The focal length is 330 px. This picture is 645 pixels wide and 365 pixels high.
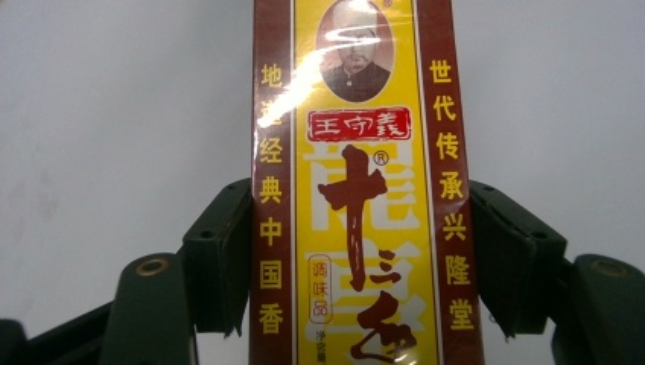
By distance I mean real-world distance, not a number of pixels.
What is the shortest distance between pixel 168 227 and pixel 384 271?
140 millimetres

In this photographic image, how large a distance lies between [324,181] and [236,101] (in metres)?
0.13

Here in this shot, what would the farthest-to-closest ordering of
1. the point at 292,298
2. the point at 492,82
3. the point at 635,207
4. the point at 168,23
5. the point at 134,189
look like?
the point at 168,23
the point at 134,189
the point at 492,82
the point at 635,207
the point at 292,298

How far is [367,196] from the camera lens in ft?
0.26

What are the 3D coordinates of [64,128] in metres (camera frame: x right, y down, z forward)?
(-0.165, -0.034, 0.209)

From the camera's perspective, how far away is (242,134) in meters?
0.18

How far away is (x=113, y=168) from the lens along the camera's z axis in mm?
193

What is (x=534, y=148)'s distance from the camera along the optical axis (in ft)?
0.49

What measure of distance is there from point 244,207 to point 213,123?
12.6 cm

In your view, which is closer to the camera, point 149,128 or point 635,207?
point 635,207

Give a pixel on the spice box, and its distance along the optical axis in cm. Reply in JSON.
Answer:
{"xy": [358, 189], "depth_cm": 7.8}

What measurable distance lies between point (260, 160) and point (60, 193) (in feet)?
0.60

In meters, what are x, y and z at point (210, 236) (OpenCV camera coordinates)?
(-0.022, 0.011, 0.065)

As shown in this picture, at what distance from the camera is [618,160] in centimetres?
14.3

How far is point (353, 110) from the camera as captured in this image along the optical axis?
81 millimetres

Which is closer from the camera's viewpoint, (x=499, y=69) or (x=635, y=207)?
(x=635, y=207)

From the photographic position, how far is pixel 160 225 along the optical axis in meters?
0.18

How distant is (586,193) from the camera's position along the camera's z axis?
0.464 feet
